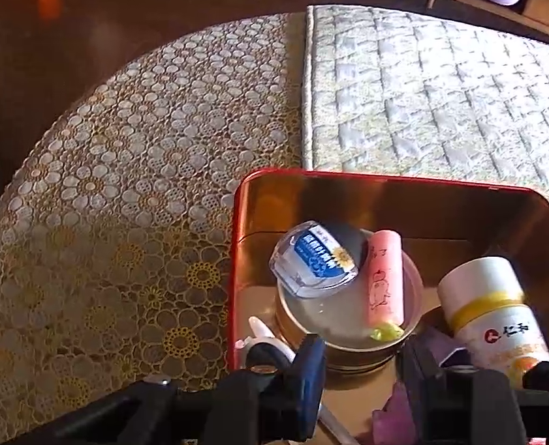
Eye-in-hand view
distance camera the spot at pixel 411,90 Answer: Roughly 42.6 centimetres from the viewpoint.
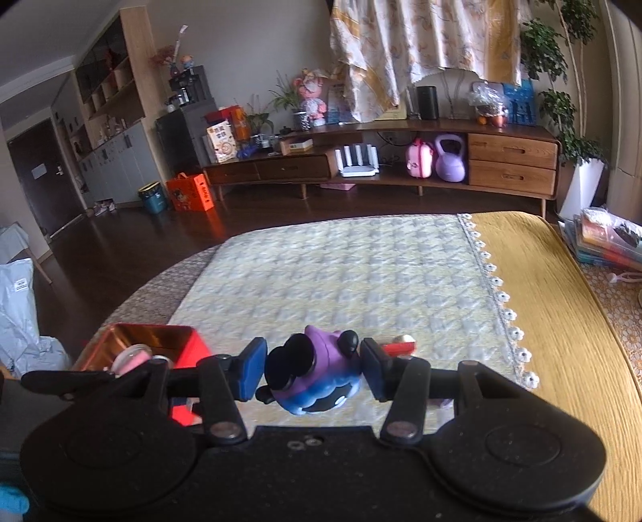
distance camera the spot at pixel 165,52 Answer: Roughly 189.1 centimetres from the viewpoint.
